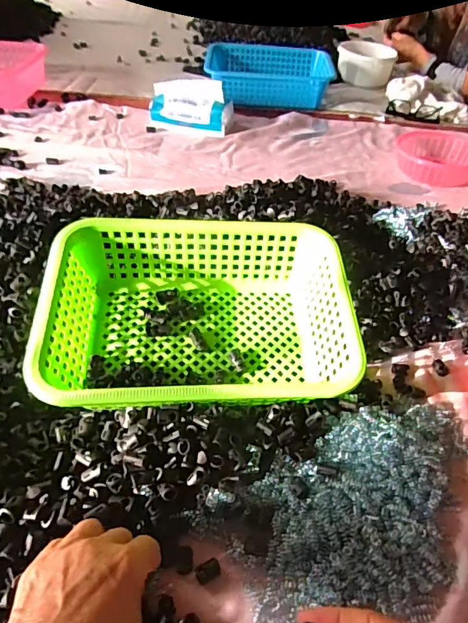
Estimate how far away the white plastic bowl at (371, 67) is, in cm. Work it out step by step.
Edge pixels: (337, 60), (397, 60)
True size ≈ 16.7 cm
Apparent size = 397 − 337 = 60 px
Focal length ≈ 440 px
Distance = focal length × true size / apparent size = 440 × 16.7 / 60 = 122.5 cm
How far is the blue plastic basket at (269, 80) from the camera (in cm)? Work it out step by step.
Edge pixels: (203, 71), (334, 79)
True size ≈ 32.4 cm
Apparent size = √((334 − 203)² + (79 − 71)²) = 131 px
Distance = focal length × true size / apparent size = 440 × 32.4 / 131 = 108.8 cm
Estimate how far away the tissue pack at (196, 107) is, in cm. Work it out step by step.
Edge pixels: (149, 108), (233, 108)
True size ≈ 17.6 cm
Apparent size = 233 − 149 = 84 px
Distance = focal length × true size / apparent size = 440 × 17.6 / 84 = 92.2 cm
